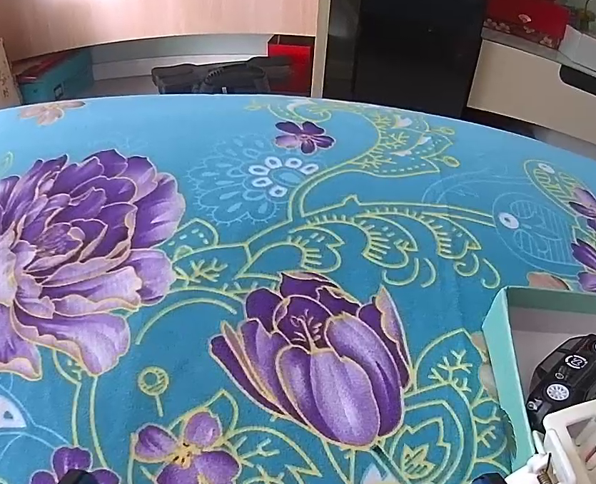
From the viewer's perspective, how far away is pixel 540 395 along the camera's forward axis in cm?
14.8

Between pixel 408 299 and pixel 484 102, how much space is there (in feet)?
3.936

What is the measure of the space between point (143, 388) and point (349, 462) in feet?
0.309

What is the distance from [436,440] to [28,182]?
32.3cm

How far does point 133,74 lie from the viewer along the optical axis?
1555mm

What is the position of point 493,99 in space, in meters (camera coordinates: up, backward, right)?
(0.458, -1.189, 0.579)

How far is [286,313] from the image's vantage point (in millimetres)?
212

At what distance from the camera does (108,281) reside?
0.221 m

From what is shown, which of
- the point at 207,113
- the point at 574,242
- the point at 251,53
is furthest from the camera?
the point at 251,53

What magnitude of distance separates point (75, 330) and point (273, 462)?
0.389 ft

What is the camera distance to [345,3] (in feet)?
4.183

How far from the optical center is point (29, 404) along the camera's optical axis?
16.2 centimetres

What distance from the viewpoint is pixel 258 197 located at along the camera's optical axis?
0.892ft

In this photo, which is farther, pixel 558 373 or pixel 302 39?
pixel 302 39

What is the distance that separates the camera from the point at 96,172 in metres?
0.295

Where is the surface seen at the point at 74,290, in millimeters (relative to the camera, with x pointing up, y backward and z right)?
(-22, -216, -121)

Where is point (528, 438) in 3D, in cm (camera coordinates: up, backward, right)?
(-6.9, -13.6, 8.9)

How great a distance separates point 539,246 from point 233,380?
0.214 meters

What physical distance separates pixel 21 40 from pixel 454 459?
175.9cm

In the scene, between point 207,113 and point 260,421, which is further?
point 207,113

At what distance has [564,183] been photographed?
32.0 centimetres

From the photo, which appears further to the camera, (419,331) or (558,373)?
(419,331)

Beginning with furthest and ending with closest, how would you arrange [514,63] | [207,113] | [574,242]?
[514,63] > [207,113] > [574,242]
